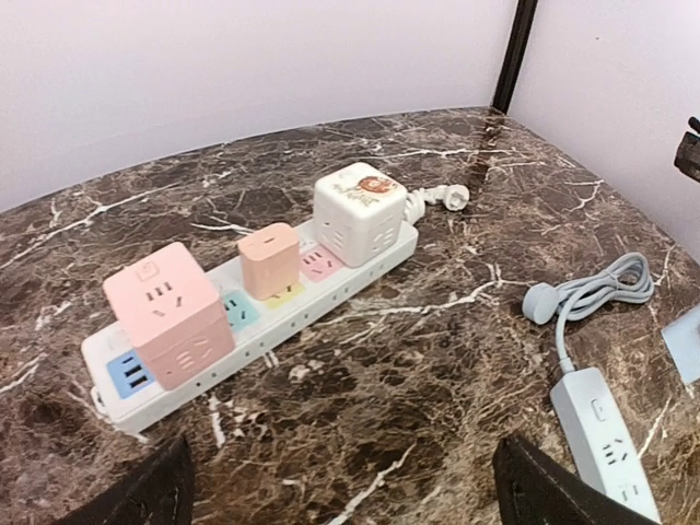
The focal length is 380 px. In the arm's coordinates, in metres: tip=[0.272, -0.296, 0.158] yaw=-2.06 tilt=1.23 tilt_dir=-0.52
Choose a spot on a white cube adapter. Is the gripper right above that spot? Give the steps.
White cube adapter: pixel (359, 213)
Going straight down, the gripper lands at: (327, 523)
Offset right in the image ≈ 0.014 m
Offset up in the image ≈ 0.185 m
Image right, in the arm's axes = (cos(yaw), sin(yaw)) = (cos(-2.06), sin(-2.06)) = (-0.470, -0.883)
Image up, in the arm's axes = (-sin(yaw), cos(yaw)) = (0.883, -0.470)
Move = offset right * image right + offset up * image up = 0.014 * (-0.470, -0.883) + 0.185 * (0.883, -0.470) = (0.157, -0.099) m
New position = tip + move = (0.272, -0.296) + (0.157, -0.099) = (0.429, -0.395) m
Distance to move = sqrt(0.157^2 + (-0.099)^2) = 0.186 m
Lined up (within 0.02 m)? 0.186 >= 0.02, so no
